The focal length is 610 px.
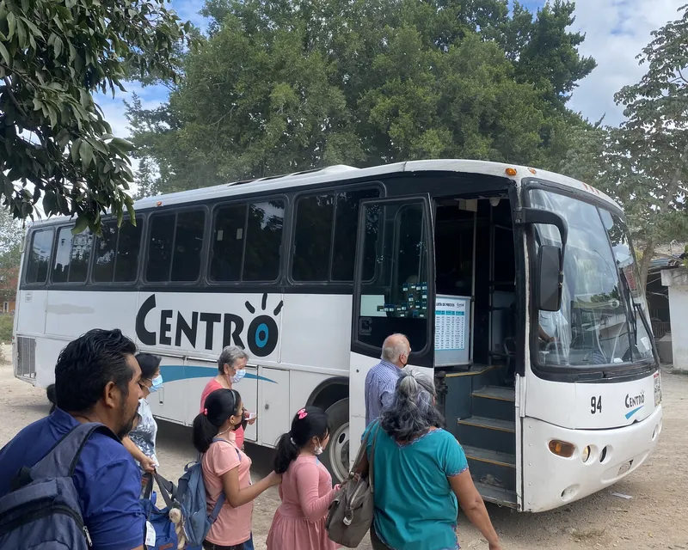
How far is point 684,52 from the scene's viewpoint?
15609 millimetres

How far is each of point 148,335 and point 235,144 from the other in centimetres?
1124

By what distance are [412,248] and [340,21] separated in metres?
15.6

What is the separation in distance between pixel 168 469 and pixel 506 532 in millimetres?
3976

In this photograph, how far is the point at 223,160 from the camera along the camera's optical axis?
17438mm

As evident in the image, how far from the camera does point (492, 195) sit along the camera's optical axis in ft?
16.8

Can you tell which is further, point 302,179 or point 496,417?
point 302,179

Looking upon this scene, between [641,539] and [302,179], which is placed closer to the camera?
[641,539]

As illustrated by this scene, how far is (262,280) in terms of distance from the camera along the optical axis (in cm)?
664

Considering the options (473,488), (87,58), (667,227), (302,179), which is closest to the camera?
(473,488)

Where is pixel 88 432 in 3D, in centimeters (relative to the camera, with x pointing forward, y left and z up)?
(169, 71, -44)

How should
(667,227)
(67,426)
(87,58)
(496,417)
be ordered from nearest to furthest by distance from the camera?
(67,426) → (87,58) → (496,417) → (667,227)

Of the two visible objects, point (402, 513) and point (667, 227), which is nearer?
point (402, 513)

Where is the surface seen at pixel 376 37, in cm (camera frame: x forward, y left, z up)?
(1894, -101, 743)

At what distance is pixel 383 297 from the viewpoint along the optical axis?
5.52m

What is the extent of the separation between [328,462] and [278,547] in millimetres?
3127

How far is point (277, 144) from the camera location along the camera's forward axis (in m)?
17.3

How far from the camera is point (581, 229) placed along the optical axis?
5.43m

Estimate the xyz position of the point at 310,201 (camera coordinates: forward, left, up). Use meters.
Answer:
(6.40, 0.36, 0.78)

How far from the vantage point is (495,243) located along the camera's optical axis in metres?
6.76

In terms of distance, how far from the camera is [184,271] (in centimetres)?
752

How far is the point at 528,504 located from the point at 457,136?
47.9 feet

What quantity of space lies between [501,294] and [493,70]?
13.3 m
